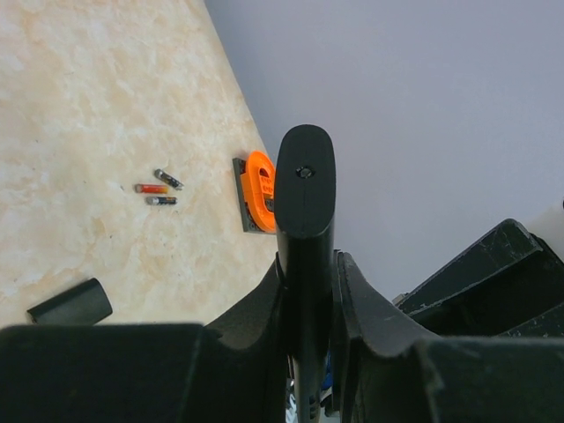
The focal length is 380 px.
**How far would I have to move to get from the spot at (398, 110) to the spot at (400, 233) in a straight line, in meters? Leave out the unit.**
0.259

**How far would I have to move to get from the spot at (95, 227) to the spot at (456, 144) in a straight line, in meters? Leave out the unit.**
0.617

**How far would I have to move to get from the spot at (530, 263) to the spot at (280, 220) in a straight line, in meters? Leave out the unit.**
0.158

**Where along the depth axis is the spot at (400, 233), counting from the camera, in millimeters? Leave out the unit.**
805

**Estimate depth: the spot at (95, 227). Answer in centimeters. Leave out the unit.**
40.0

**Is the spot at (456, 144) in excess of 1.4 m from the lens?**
No

